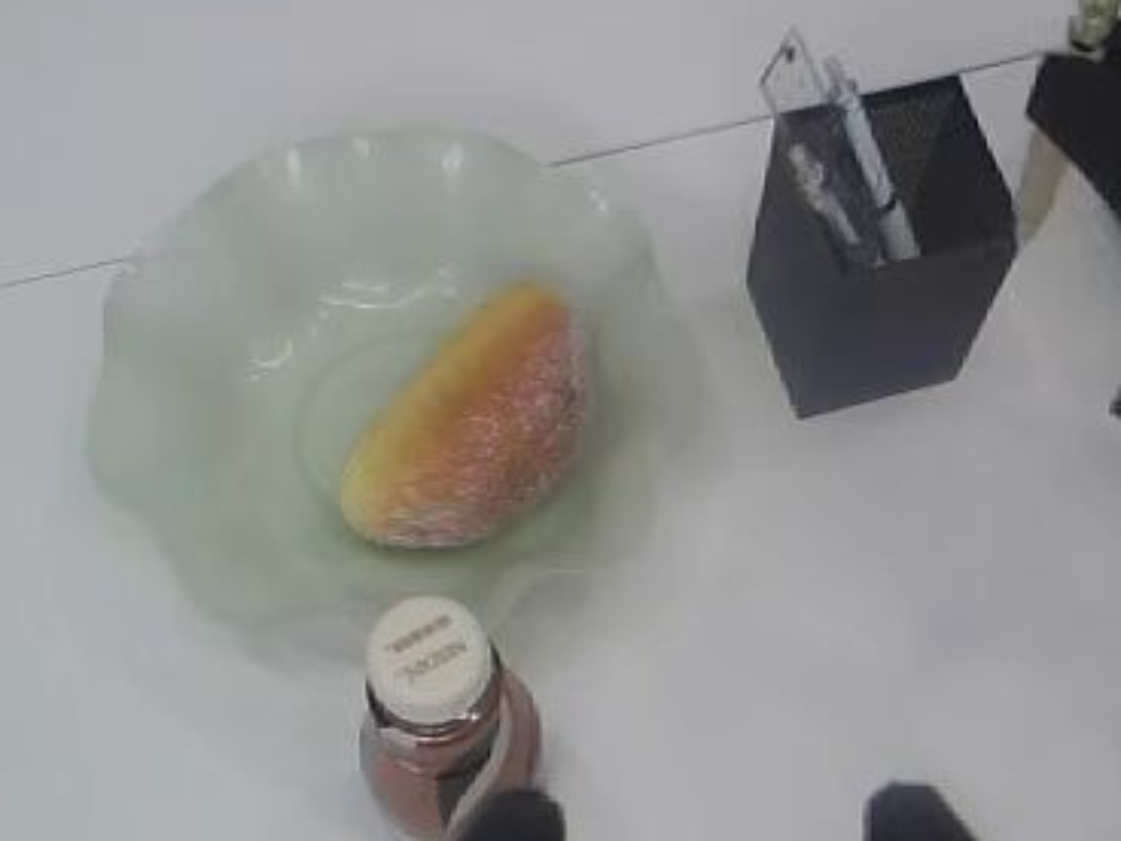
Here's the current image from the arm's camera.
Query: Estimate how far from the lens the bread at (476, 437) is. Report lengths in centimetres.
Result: It's about 53.3 centimetres away.
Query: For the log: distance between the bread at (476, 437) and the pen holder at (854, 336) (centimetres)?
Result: The distance is about 14.4 centimetres.
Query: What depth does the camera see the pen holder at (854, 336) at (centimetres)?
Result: Somewhere near 55.6 centimetres.
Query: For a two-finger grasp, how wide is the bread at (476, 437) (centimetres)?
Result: It measures about 6.3 centimetres.
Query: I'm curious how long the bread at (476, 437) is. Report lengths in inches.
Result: I'd put the bread at (476, 437) at 4.2 inches.
